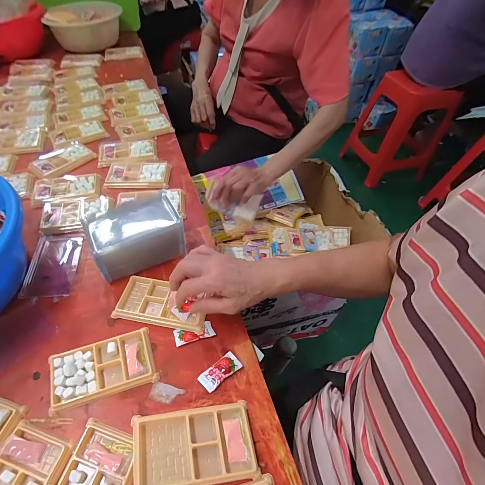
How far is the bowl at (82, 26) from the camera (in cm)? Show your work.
Endpoints: (43, 21), (120, 21)
Real size ≈ 28.6 cm
Size in the image = 120 - 43 = 77 px
Focal length ≈ 280 px
Depth = focal length * real size / size in the image = 280 * 28.6 / 77 = 104.0 cm
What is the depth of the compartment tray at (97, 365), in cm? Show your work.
Endpoints: (50, 385), (152, 353)
Real size ≈ 14.4 cm
Size in the image = sqrt((152 - 50)^2 + (385 - 353)^2) = 107 px
Depth = focal length * real size / size in the image = 280 * 14.4 / 107 = 37.7 cm
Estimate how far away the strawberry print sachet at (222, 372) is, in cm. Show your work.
Endpoints: (202, 386), (237, 357)
Real size ≈ 5.9 cm
Size in the image = sqrt((237 - 202)^2 + (386 - 357)^2) = 45 px
Depth = focal length * real size / size in the image = 280 * 5.9 / 45 = 36.7 cm
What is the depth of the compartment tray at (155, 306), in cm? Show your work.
Endpoints: (116, 305), (204, 321)
Real size ≈ 13.8 cm
Size in the image = sqrt((204 - 116)^2 + (321 - 305)^2) = 89 px
Depth = focal length * real size / size in the image = 280 * 13.8 / 89 = 43.4 cm
